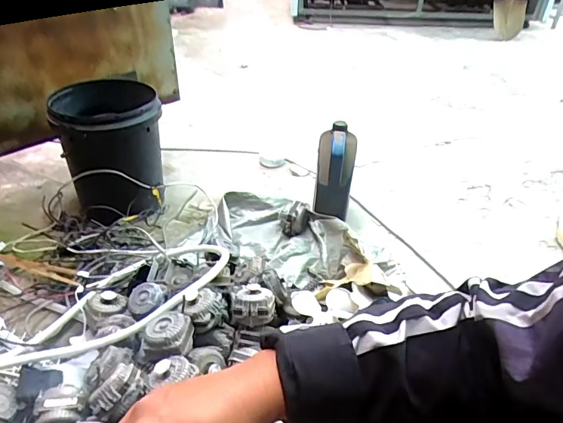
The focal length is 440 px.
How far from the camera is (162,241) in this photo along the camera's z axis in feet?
4.064

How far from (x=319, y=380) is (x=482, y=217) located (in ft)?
4.137

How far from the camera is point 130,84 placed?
1408 millimetres

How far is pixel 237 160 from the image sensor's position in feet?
5.312

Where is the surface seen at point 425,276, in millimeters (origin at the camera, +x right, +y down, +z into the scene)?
(380, 172, 1166)

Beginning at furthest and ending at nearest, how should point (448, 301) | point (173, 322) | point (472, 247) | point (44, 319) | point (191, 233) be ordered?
point (472, 247)
point (191, 233)
point (44, 319)
point (173, 322)
point (448, 301)

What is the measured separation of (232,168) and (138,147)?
441 mm

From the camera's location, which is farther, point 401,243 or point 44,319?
point 401,243

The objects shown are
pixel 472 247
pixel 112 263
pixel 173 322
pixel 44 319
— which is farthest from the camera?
pixel 472 247

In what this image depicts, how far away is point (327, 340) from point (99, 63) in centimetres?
133.1

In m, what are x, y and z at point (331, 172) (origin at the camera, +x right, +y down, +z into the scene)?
(0.140, -0.109, 1.233)

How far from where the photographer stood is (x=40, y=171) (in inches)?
61.01

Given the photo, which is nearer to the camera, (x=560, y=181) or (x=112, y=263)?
(x=112, y=263)

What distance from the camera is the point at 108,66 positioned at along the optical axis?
1.411 meters

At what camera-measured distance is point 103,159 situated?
1220mm

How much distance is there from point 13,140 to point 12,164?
0.286m

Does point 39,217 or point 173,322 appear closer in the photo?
point 173,322

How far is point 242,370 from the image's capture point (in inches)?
13.19

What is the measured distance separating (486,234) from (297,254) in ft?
2.225

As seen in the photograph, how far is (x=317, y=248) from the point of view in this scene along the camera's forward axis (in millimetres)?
1204

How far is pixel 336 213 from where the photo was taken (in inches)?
51.18

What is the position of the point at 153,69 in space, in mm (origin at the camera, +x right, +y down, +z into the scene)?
(-451, -499, 1557)

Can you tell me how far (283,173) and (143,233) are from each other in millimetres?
575
